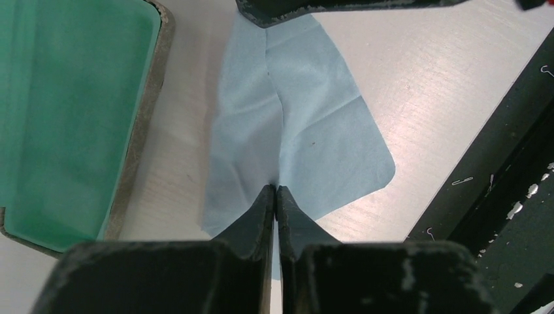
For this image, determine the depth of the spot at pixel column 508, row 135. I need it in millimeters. roughly 161 millimeters
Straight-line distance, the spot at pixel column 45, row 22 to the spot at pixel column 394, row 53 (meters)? roughly 0.180 meters
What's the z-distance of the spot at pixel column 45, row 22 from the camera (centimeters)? roughly 14.5 centimeters
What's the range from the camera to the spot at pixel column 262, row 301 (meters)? roughly 0.060 meters
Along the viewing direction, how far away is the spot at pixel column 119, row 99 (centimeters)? roughly 15.6 centimeters
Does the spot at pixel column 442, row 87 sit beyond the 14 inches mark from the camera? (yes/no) no
